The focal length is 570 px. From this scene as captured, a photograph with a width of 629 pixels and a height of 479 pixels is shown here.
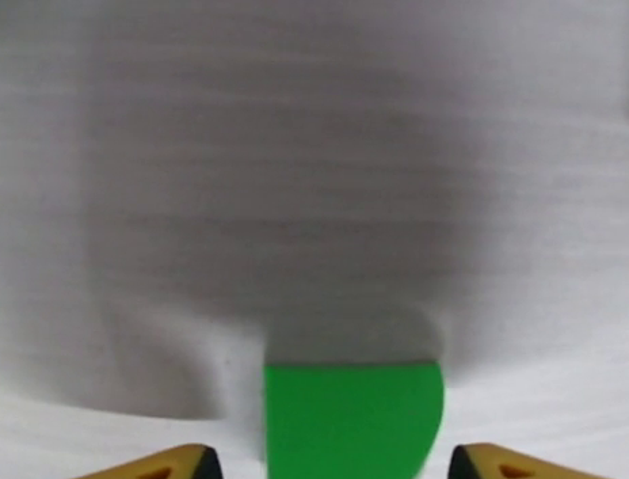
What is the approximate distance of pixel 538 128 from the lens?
3.00 inches

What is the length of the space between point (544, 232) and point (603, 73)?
1.06 inches

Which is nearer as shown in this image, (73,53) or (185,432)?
(73,53)

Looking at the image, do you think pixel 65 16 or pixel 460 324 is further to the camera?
pixel 460 324

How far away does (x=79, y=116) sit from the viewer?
0.226ft

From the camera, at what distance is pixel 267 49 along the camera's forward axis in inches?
2.65

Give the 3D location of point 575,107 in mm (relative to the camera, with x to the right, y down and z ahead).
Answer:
(38, -19, 75)

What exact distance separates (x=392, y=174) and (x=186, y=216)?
29mm

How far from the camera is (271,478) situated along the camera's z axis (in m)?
0.08

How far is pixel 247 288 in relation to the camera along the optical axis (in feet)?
0.28

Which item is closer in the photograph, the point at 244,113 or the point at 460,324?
the point at 244,113

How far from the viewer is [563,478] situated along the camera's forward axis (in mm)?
73

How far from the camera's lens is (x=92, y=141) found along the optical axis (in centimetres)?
7.1

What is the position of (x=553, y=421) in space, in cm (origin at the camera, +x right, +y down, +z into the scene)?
(5.3, 4.1, 11.3)

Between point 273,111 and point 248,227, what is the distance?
17 millimetres

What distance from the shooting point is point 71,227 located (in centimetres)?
7.7

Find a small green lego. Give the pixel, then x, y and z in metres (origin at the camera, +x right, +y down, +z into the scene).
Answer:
(350, 433), at (0.005, 0.030, 0.083)
